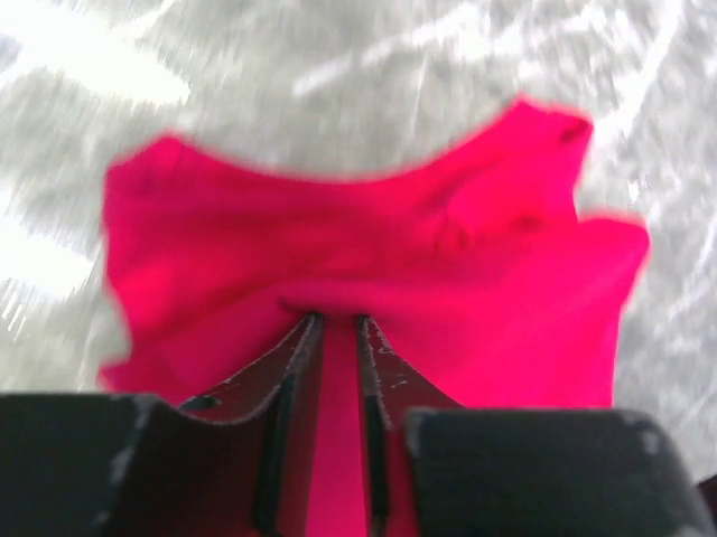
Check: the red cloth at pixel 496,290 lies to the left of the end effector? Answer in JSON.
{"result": false}
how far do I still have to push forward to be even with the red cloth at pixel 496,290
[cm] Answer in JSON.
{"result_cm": 2.7}
